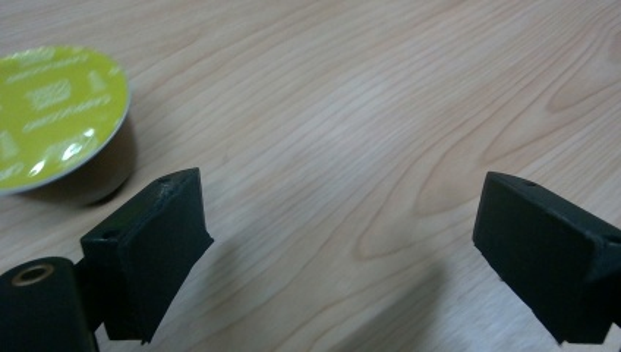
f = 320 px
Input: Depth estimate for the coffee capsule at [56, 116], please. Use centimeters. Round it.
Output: 9 centimeters
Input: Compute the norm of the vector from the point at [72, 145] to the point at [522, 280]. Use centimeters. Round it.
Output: 12 centimeters
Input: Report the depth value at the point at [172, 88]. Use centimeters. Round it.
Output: 14 centimeters
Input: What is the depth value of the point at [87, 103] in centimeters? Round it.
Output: 9 centimeters
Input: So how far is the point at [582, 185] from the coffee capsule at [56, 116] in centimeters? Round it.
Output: 18 centimeters
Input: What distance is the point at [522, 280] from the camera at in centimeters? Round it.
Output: 7 centimeters
